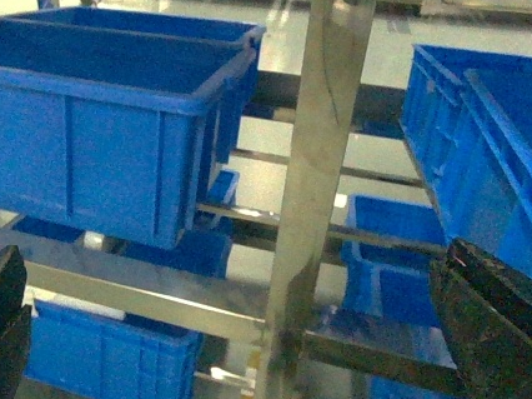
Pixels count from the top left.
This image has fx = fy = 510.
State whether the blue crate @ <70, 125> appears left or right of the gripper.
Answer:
Left, no doubt.
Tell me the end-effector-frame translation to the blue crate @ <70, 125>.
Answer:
It's 13.0 centimetres left, 18.2 centimetres down and 37.7 centimetres forward.
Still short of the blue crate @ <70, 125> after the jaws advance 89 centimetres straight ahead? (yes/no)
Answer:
No
